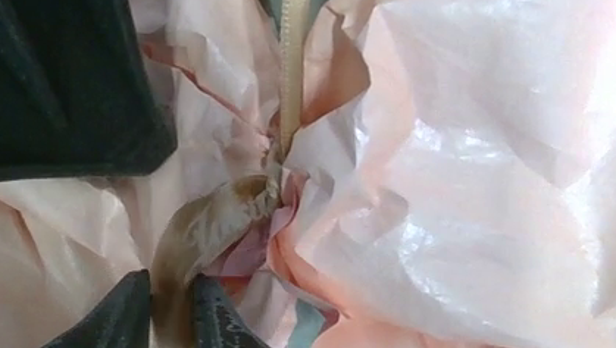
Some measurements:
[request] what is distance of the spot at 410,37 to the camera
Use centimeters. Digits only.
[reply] 15.3
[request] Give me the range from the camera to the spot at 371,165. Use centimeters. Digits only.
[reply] 14.0
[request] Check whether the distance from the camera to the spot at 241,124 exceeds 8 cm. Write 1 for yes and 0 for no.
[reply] 1
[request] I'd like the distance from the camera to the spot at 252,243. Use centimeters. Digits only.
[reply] 15.0
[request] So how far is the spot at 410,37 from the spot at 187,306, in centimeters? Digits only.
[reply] 8.0
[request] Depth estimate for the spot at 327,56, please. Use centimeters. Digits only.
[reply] 16.3
